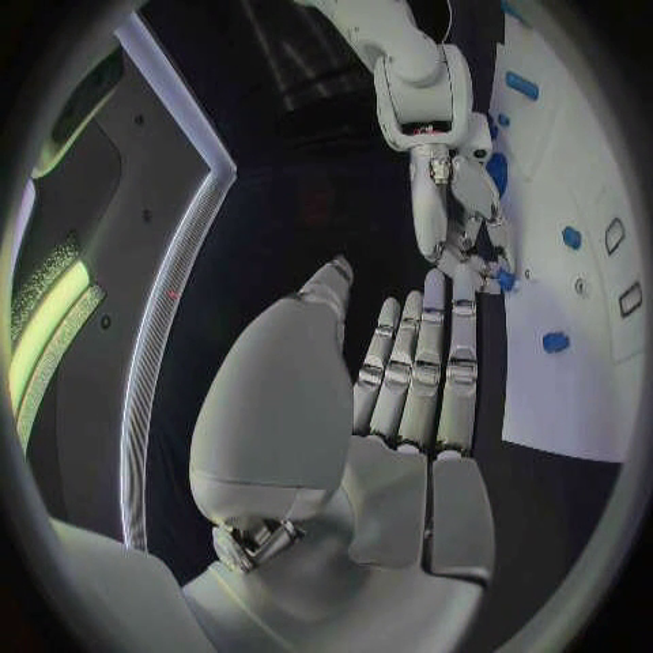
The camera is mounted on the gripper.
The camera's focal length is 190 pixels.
The spot at column 306, row 227 has a depth from the camera of 33 inches.
The range from the camera to the spot at column 256, row 163 is 50 inches.
The straight-line distance between the spot at column 306, row 227 and the spot at column 270, row 181 is 23 inches.
Relative to the camera, the spot at column 170, row 393 sits at a depth of 31 inches.
From the look of it, the spot at column 270, row 181 is 43 inches from the camera.
